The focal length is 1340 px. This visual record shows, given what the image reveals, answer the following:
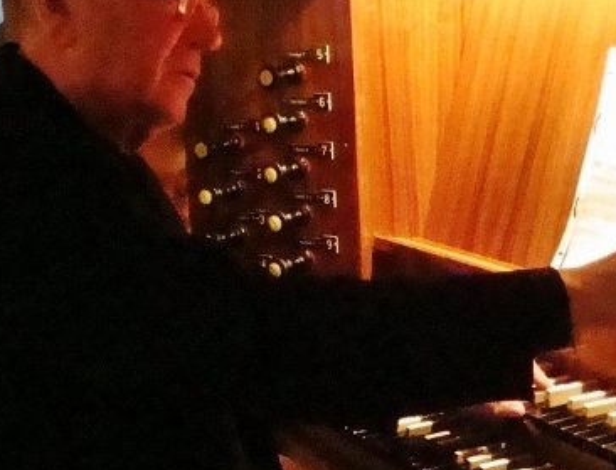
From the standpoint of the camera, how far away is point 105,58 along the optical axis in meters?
1.45

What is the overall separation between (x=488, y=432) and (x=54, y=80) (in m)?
0.62

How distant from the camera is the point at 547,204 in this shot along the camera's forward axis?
169 centimetres

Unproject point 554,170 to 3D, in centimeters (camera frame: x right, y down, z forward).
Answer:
(31, -8, 169)

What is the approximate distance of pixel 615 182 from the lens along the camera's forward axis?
1.58m

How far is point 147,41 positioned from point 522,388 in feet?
1.93

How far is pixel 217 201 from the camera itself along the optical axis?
2054 mm

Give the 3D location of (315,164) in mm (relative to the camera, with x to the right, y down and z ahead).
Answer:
(11, -102, 1948)

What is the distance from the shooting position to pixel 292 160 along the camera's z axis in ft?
6.45

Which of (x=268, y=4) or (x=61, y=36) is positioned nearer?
(x=61, y=36)

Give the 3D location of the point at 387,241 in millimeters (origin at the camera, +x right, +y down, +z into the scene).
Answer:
(114, 10, 1902)

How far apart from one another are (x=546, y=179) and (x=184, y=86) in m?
0.48

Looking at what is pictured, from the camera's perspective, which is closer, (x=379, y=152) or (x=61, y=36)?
(x=61, y=36)

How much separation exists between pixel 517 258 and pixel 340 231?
0.30m

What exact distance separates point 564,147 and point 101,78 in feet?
1.94

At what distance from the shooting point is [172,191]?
2.18m

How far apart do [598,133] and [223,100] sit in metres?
0.61

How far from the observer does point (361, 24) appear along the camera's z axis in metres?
1.89

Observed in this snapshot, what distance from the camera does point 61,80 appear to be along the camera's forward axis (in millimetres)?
1441

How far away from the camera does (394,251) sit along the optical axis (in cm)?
190

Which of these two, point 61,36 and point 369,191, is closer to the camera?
point 61,36
